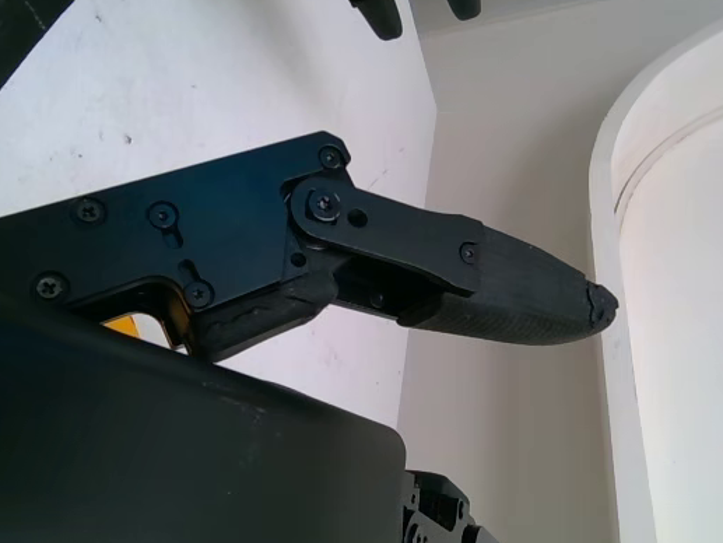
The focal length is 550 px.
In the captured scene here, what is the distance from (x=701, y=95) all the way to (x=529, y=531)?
0.842m

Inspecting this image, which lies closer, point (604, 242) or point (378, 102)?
point (378, 102)

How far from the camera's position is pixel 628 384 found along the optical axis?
27.57 inches

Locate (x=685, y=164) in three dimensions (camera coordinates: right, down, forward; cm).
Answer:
(60.5, -19.9, 102.5)

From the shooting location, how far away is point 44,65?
9.20 inches

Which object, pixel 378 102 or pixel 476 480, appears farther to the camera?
pixel 476 480

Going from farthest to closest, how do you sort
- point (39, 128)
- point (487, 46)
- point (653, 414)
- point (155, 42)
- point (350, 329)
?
point (487, 46) > point (653, 414) > point (350, 329) > point (155, 42) > point (39, 128)

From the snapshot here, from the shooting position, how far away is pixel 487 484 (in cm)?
81.5

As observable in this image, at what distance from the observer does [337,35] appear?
0.556 m

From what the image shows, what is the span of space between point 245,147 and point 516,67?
1.039 metres

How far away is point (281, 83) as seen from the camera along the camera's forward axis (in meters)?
0.440

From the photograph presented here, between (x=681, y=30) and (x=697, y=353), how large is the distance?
741 millimetres

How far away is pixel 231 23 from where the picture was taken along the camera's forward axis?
1.228ft

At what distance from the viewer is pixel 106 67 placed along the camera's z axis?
10.53 inches

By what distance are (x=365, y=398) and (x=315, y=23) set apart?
1.257ft

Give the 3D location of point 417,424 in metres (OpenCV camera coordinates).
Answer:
(0.092, 0.252, 0.893)

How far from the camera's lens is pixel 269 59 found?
0.421 meters

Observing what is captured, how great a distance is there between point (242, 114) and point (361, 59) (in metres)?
0.281

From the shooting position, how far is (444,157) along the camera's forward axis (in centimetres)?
117.6

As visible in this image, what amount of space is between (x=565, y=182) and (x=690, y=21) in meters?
0.476

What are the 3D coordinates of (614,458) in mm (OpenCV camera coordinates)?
(307, 226, 653)

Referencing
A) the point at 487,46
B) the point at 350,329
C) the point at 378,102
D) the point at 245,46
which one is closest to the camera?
the point at 245,46
